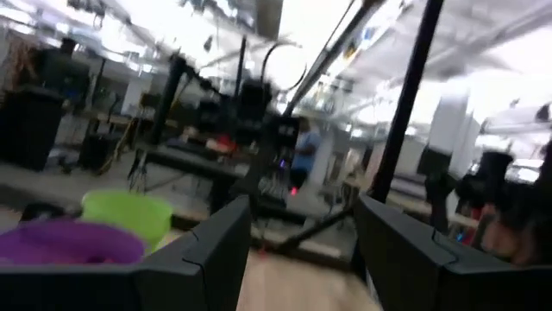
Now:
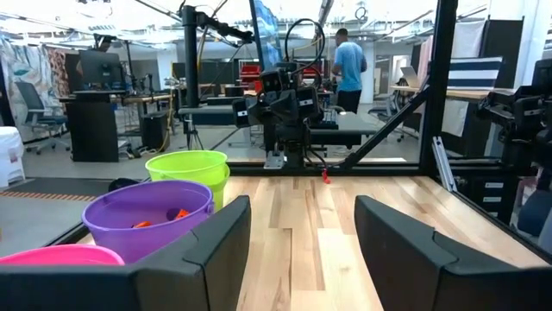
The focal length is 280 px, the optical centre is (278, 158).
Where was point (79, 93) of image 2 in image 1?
[28, 89]
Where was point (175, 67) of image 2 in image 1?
[144, 98]
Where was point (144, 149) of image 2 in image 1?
[78, 166]
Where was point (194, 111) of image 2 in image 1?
[151, 149]
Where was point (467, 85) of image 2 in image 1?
[406, 194]
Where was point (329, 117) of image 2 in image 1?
[280, 193]
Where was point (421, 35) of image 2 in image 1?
[375, 141]
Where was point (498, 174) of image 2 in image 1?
hidden
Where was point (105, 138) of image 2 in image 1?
[37, 143]
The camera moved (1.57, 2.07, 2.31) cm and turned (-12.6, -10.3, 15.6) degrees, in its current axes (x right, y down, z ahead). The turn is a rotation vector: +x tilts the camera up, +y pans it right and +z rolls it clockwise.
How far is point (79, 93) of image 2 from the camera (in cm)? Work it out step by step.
Match in image 1: (28, 89)
Lens distortion: small
With the camera's turn undone = (28, 89) rotated by (12.6, 10.3, -15.6) degrees = (81, 94)
Disparity in x = 81 − 79 = 2 px, too small to triangulate
Estimated depth ≈ 385.8 cm
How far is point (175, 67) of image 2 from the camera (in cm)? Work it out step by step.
Match in image 1: (144, 98)
Lens distortion: small
With the camera's turn undone = (144, 98) rotated by (12.6, 10.3, -15.6) degrees = (176, 69)
Disparity in y = 69 − 67 = 2 px, too small to triangulate
Estimated depth ≈ 481.6 cm
